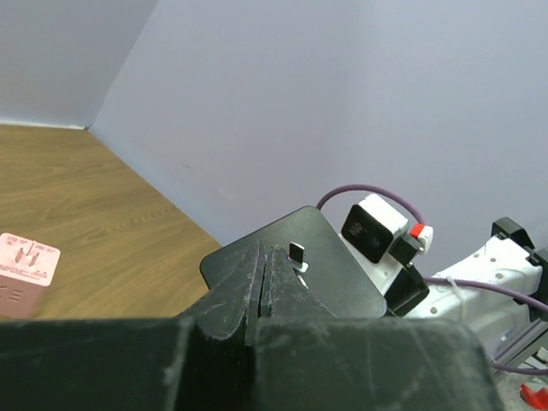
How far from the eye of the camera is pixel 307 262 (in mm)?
154

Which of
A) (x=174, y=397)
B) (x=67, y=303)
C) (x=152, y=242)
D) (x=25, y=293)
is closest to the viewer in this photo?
(x=174, y=397)

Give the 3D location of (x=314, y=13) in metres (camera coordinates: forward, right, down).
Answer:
(0.731, 0.081, -0.381)

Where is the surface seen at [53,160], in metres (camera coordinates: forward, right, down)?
(0.681, -0.405, -0.082)

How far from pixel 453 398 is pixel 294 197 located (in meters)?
0.771

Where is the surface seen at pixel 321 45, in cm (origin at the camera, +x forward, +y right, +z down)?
(73.7, 9.5, -32.0)

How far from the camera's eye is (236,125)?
80.9 cm

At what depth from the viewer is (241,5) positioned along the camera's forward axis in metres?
0.767

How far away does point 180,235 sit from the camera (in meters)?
0.741

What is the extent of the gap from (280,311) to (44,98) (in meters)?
0.844

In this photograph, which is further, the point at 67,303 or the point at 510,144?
the point at 510,144

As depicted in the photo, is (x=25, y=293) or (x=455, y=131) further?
(x=455, y=131)

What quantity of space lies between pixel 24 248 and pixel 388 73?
65.7cm

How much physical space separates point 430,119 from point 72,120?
30.49 inches

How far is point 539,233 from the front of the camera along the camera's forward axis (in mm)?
682

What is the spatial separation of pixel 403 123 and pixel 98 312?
61.6 centimetres

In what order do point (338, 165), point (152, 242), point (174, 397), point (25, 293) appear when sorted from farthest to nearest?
point (338, 165) → point (152, 242) → point (25, 293) → point (174, 397)

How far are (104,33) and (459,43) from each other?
69.6 cm

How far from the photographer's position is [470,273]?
1.322 feet

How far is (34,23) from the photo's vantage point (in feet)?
2.067

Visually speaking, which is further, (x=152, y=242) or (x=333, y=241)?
(x=152, y=242)

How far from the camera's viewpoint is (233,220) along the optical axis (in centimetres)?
84.3

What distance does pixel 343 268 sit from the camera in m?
0.153
